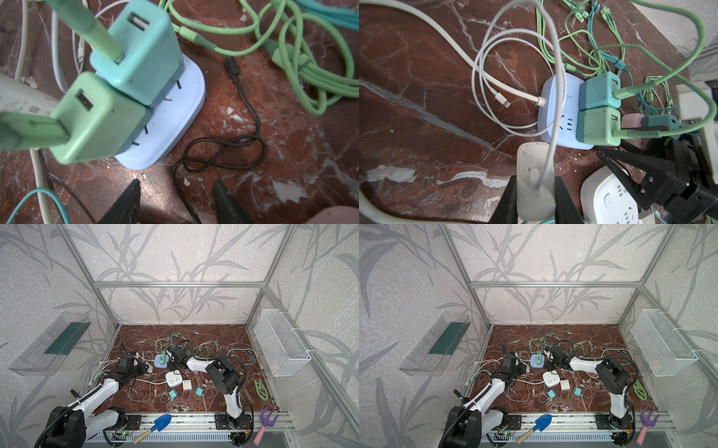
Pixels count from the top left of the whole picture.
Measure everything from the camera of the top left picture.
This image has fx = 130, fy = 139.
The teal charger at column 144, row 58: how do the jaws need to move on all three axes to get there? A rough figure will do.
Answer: To get to the teal charger at column 144, row 58: 13 mm to the left, 82 mm up and 0 mm back.
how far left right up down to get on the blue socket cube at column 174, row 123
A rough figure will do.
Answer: The offset is 1 mm to the right and 38 mm up.
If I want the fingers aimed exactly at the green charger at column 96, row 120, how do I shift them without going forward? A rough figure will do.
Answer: 34 mm to the left and 59 mm up.
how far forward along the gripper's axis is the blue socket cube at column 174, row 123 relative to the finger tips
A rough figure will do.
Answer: 19 mm or so.
